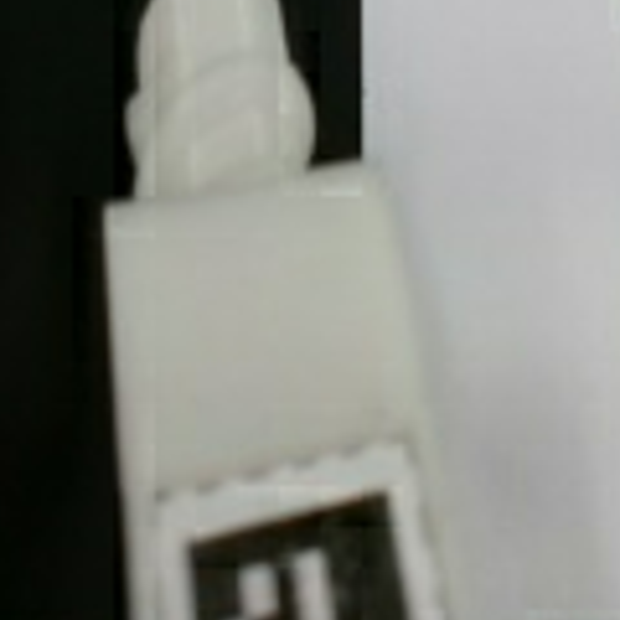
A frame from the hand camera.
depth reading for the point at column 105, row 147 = 12.3 centimeters
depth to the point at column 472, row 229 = 12.8 centimeters
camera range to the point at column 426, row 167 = 13.0 centimeters
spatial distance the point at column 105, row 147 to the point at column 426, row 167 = 5.0 centimeters
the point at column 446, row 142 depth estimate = 13.3 centimeters
